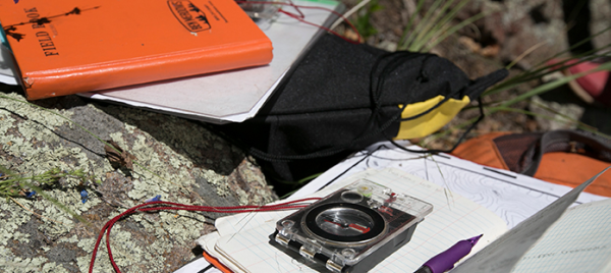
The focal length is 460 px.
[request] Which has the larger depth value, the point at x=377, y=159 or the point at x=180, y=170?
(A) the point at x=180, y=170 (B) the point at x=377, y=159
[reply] (B) the point at x=377, y=159
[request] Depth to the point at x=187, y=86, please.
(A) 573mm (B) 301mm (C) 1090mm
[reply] (B) 301mm
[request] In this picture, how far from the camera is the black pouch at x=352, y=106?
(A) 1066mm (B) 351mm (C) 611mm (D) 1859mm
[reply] (B) 351mm
